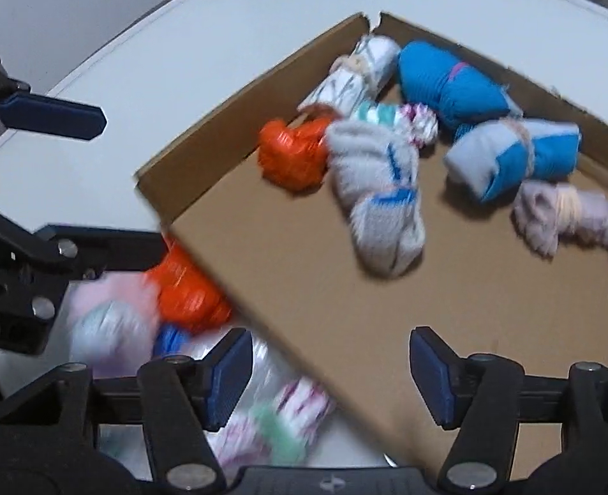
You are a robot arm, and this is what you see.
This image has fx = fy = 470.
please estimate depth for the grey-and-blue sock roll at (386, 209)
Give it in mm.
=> 238
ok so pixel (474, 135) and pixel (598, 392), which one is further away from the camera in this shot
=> pixel (474, 135)
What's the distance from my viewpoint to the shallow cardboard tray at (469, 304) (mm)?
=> 235
